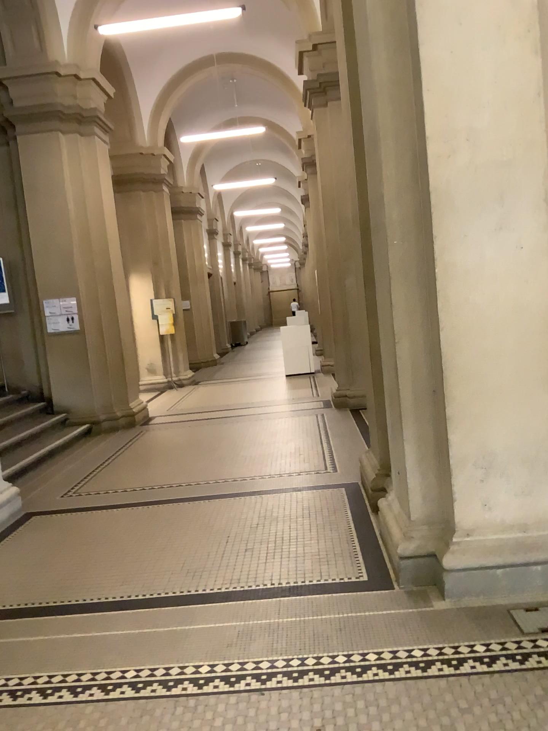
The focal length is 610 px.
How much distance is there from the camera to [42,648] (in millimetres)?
2789

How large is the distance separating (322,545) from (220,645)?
3.67 feet

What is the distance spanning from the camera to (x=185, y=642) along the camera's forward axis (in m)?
2.71

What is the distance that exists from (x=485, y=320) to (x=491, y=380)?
0.92 ft

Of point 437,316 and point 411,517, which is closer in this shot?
point 437,316

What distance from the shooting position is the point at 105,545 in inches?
158

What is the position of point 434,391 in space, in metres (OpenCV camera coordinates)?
(0.77, 0.14, 2.97)

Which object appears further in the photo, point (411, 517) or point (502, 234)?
point (411, 517)

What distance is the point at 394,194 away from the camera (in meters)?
2.97

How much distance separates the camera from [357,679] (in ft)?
7.64

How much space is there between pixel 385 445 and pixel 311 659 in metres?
1.69

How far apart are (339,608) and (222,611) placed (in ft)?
1.86

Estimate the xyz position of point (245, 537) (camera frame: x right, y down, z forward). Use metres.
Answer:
(-0.19, 1.11, 3.90)

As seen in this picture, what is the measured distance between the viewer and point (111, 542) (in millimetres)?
4059

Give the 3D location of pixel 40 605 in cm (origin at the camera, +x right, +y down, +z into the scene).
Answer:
(-124, 128, 321)

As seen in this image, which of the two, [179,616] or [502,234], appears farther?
[179,616]

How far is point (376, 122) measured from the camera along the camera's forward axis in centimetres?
296

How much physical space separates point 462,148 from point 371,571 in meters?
2.15

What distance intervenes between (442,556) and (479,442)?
57cm

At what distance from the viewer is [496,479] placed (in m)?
2.88

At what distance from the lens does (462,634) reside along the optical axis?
8.42 feet
